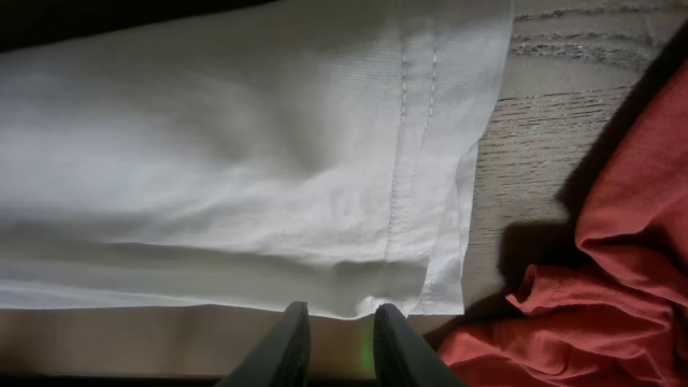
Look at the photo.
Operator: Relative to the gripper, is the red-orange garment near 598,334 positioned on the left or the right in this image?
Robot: right
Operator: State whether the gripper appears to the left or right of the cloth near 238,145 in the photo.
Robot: right
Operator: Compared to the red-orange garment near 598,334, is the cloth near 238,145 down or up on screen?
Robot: up
